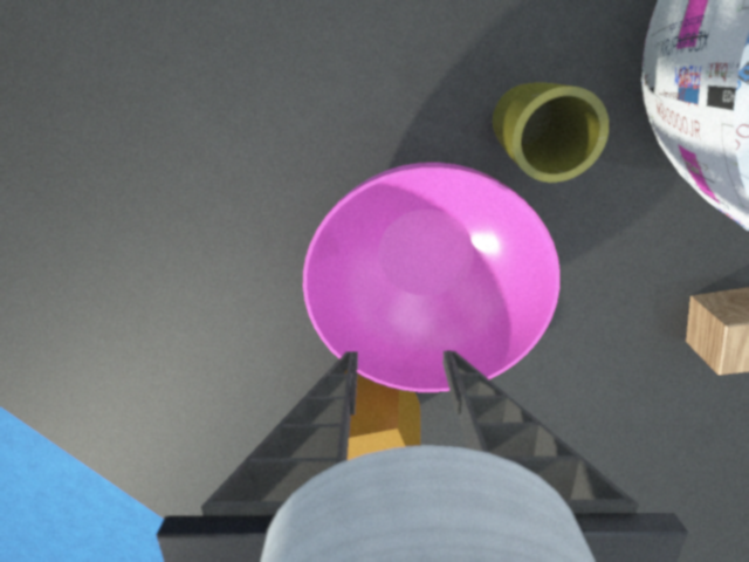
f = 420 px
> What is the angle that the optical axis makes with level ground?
62°
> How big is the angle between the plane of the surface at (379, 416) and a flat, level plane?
90°
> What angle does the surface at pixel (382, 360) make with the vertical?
14°
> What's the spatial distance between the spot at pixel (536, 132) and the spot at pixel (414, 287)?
4 inches
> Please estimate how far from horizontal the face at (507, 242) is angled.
40°
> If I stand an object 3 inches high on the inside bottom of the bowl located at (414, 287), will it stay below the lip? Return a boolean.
false
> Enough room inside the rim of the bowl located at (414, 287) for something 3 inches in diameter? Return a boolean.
true
